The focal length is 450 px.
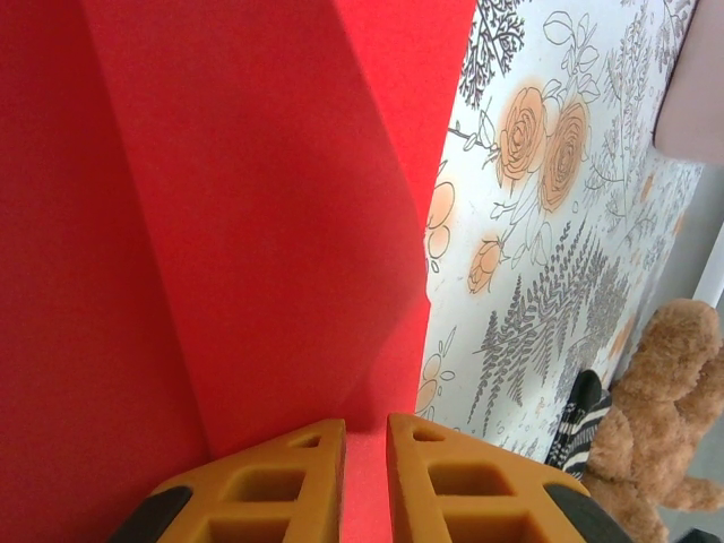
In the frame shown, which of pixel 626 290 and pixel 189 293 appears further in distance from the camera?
pixel 626 290

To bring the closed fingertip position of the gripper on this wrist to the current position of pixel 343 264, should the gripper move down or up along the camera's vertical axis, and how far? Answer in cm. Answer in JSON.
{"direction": "up", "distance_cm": 3.6}

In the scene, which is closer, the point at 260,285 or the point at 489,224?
the point at 260,285

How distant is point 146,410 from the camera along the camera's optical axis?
2.37 inches

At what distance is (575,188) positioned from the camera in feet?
0.590

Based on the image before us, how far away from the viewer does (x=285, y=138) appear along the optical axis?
62 millimetres

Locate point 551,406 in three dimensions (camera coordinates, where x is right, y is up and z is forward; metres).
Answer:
(0.125, -0.087, 0.286)

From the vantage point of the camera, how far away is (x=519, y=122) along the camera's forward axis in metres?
0.125

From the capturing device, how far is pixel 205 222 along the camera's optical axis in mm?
59

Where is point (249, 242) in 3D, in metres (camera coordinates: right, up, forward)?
(-0.016, 0.004, 0.064)

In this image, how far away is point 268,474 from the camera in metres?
0.071

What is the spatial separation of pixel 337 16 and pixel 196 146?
2.8 cm

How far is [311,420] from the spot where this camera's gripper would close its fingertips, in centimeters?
1.5

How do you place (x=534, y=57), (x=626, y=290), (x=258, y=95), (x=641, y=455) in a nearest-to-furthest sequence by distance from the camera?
(x=258, y=95), (x=534, y=57), (x=626, y=290), (x=641, y=455)

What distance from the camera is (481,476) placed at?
7.1cm

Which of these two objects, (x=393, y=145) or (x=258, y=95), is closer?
(x=258, y=95)

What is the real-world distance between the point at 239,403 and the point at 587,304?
0.255 meters

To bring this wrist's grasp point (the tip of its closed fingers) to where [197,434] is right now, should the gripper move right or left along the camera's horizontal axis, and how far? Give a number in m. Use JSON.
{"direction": "left", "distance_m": 0.026}

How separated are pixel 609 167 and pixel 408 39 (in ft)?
0.557

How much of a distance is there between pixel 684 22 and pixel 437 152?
225 mm

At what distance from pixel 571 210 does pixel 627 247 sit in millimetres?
155

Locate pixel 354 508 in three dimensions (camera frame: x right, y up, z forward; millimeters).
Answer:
(-1, -57, 106)

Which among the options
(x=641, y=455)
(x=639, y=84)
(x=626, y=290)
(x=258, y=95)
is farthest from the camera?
(x=641, y=455)

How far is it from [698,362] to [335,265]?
0.500 metres

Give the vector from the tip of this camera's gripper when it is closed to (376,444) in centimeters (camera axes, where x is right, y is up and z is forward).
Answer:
(0.2, -0.5, 1.0)

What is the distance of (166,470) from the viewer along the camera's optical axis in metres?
0.065

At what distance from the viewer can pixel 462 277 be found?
0.129 m
